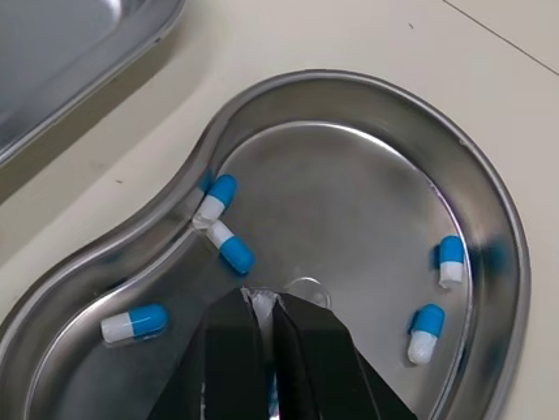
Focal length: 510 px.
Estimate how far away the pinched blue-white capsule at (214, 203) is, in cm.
17.3
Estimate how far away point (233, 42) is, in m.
0.205
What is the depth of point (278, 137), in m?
0.184
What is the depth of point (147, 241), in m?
0.147
